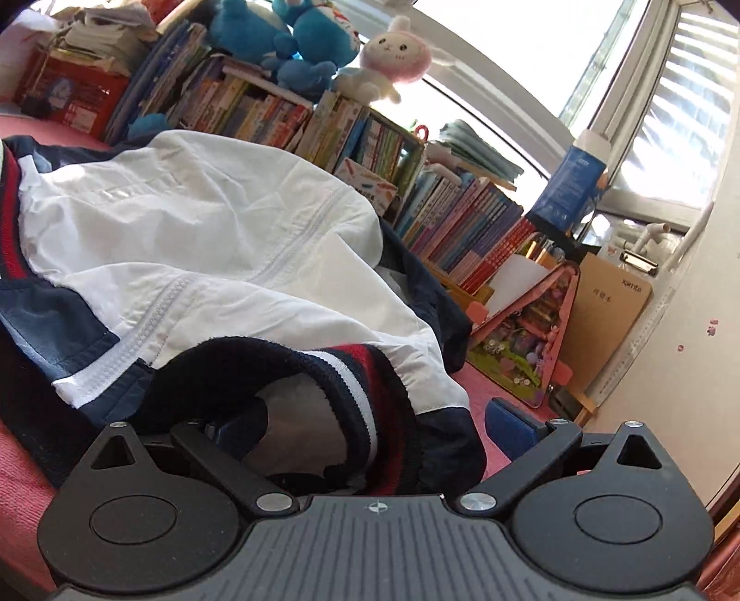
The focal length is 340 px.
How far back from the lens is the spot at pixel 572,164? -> 67.5 centimeters
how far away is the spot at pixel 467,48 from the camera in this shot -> 66.9 centimeters
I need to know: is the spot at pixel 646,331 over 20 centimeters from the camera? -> yes
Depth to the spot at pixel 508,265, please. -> 74.1 centimeters
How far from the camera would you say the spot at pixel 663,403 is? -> 45.1 centimeters
